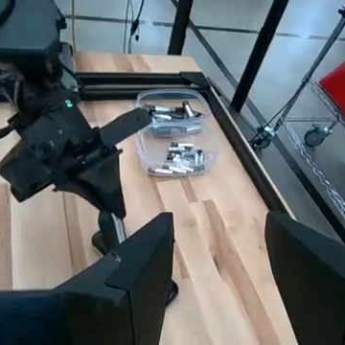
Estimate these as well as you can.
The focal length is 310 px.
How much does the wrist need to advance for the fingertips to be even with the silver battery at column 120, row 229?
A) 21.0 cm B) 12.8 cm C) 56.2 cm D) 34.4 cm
A) 21.0 cm
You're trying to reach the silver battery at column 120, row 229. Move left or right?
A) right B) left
B) left
